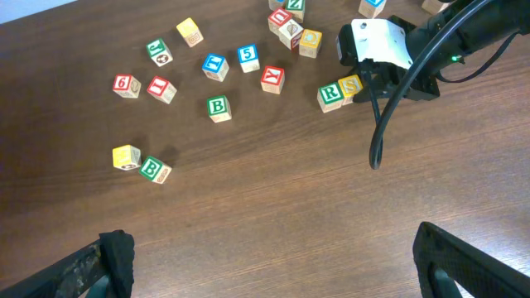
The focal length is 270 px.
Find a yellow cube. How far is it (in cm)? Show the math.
Location: (125, 156)
Edges: (126, 145), (126, 170)
Apparent size = 170 - 145 = 25 px
Real size ≈ 4.0 cm
Depth = focal length × real size / apparent size = 270 × 4.0 / 25 = 43.2 cm
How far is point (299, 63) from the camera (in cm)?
45.5
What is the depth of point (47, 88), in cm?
51.2
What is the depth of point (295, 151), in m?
0.42
